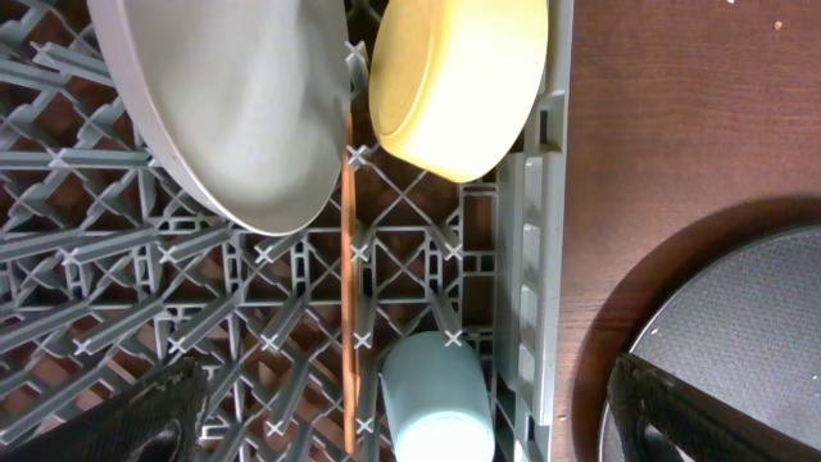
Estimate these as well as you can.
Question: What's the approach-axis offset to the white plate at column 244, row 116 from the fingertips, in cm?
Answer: ~12.9 cm

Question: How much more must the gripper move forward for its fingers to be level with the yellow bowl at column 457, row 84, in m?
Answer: ~0.123 m

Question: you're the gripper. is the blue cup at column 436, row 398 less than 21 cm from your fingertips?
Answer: Yes

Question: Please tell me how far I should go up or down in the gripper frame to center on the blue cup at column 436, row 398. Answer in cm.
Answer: Down by 11.9 cm

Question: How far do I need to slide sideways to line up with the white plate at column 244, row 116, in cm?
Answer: Left by 7.8 cm

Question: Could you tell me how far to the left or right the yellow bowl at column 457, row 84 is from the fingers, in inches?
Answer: Right by 0.8 in

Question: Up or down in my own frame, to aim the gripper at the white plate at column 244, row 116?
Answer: Up

